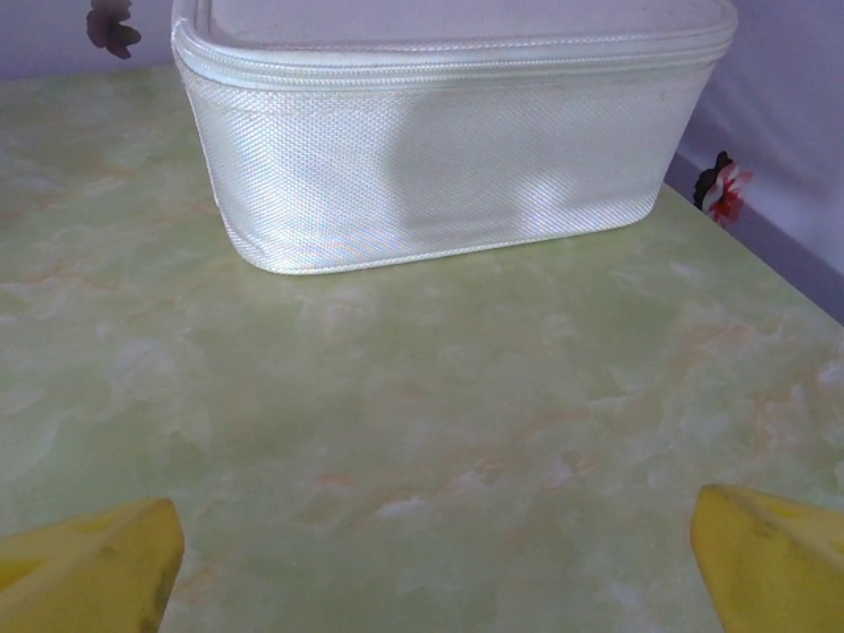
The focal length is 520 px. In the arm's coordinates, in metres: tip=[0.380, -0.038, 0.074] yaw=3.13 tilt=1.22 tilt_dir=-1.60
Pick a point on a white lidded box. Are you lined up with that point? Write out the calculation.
White lidded box: pixel (449, 132)
Spot straight below the gripper: (424, 617)
Gap right in the image: about 0.007 m
Gap up in the image: about 0.142 m
Image right, in the arm's axes = (cos(yaw), sin(yaw)) = (cos(3.13), sin(3.13)) = (-1.000, 0.012)
Image up, in the arm's axes = (-sin(yaw), cos(yaw)) = (-0.012, -1.000)
Move = gap right * image right + gap up * image up = 0.007 * (-1.000, 0.012) + 0.142 * (-0.012, -1.000) = (-0.009, -0.142) m
Goal = tip + move = (0.380, -0.038) + (-0.009, -0.142) = (0.371, -0.180) m
Length of the move = sqrt((-0.009)^2 + (-0.142)^2) = 0.142 m
Lined up (within 0.02 m)? 0.142 >= 0.02, so no
